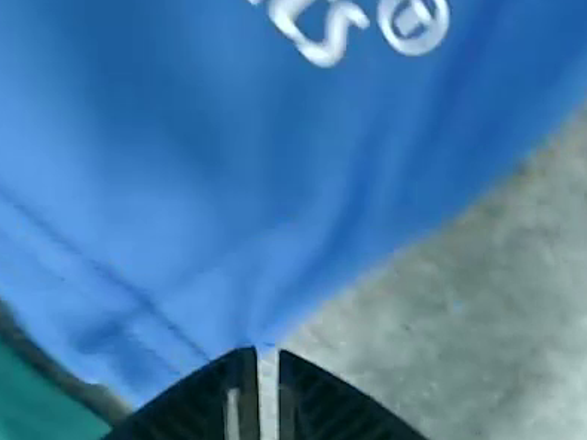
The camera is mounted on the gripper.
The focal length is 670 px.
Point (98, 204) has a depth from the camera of 14.9 cm.
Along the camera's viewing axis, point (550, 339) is 19.9 cm out.
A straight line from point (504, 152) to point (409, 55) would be 3.4 cm long.
